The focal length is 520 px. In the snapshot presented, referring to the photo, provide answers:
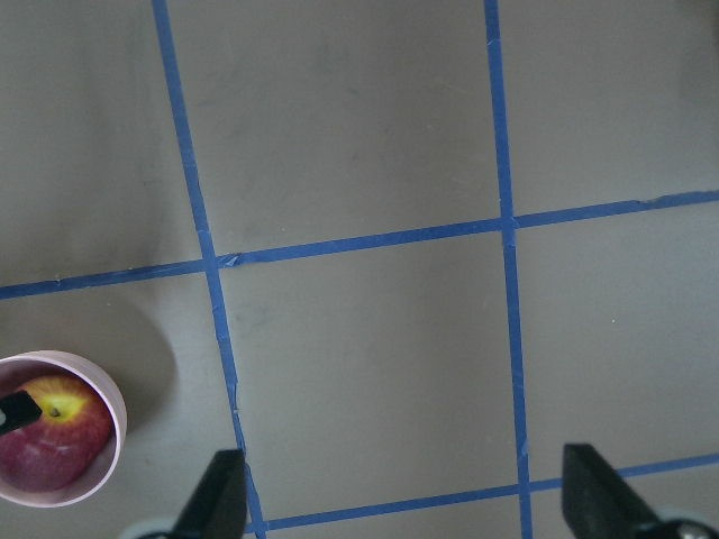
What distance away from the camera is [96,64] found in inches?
14.62

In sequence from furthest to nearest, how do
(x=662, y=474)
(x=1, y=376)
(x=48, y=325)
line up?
(x=662, y=474) → (x=48, y=325) → (x=1, y=376)

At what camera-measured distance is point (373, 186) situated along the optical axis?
0.399 meters

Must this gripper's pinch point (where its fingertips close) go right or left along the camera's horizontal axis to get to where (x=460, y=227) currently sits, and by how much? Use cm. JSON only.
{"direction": "right", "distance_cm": 6.5}

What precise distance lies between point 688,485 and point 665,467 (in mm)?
30

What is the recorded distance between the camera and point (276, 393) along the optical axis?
431 millimetres

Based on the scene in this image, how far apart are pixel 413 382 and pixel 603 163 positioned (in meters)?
0.230

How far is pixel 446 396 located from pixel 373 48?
28.1 cm

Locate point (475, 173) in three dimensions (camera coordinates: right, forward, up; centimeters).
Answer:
(8.8, 40.1, 7.5)

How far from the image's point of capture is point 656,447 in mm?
460

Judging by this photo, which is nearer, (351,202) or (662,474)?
(351,202)

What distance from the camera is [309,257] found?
0.408m

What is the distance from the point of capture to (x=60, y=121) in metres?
0.378

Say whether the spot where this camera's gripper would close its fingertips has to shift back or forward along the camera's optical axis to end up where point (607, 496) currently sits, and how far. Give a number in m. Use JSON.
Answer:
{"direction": "back", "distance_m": 0.042}

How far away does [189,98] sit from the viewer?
1.245ft

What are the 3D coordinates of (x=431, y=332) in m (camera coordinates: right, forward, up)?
(0.058, 0.426, -0.050)

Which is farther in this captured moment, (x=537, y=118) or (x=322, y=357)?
(x=322, y=357)

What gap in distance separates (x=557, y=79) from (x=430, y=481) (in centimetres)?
34.5

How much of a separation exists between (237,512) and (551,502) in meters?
0.413

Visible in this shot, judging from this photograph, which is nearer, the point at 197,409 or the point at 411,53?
the point at 411,53

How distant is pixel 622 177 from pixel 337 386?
28.2cm

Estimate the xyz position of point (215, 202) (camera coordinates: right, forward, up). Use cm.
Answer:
(-11.1, 39.6, 5.2)

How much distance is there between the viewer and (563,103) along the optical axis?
1.287ft

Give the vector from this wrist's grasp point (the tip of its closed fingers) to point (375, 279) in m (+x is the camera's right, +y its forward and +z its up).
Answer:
(-0.001, 0.254, 0.052)

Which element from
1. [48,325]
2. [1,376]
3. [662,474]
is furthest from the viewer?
[662,474]

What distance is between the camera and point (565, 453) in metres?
0.144

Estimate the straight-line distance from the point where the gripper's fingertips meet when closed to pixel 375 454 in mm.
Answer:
304
